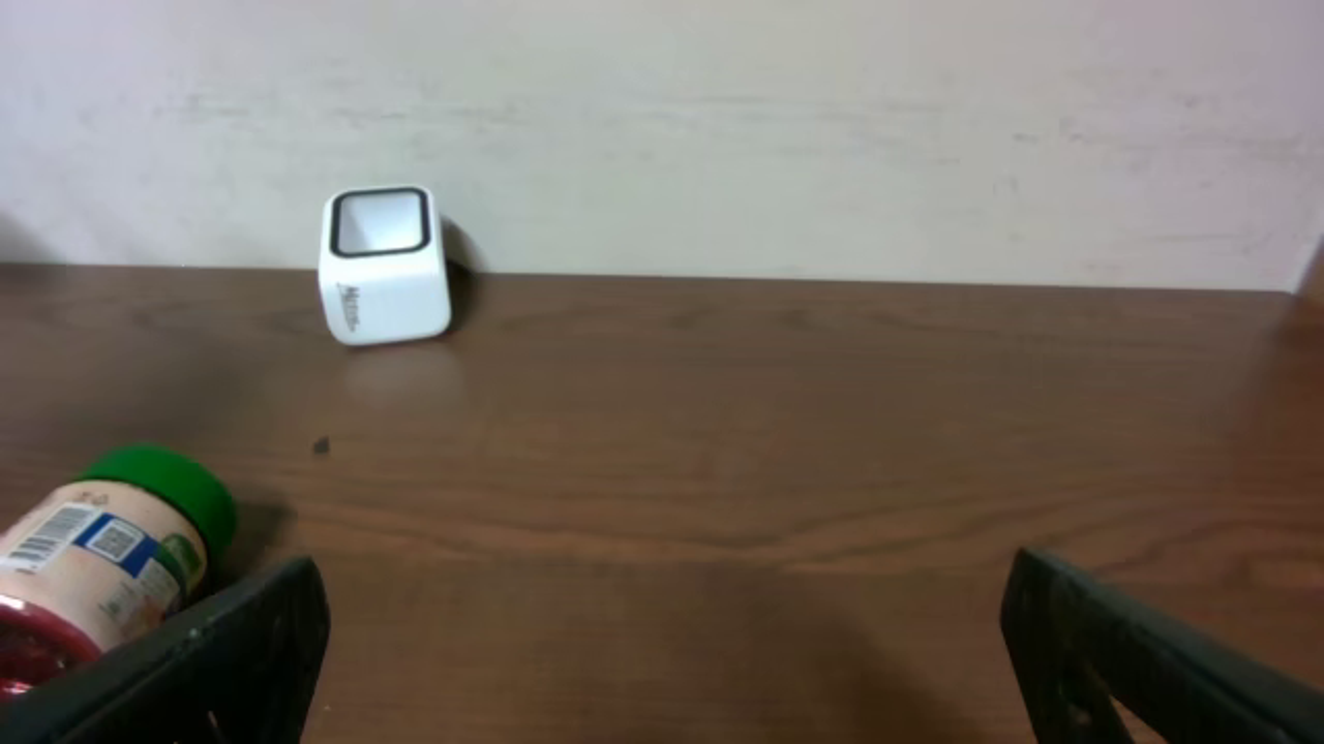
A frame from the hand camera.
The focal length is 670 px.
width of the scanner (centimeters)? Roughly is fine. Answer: 9
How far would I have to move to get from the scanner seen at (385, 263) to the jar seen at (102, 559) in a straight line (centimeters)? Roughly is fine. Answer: 27
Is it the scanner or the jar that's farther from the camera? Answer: scanner
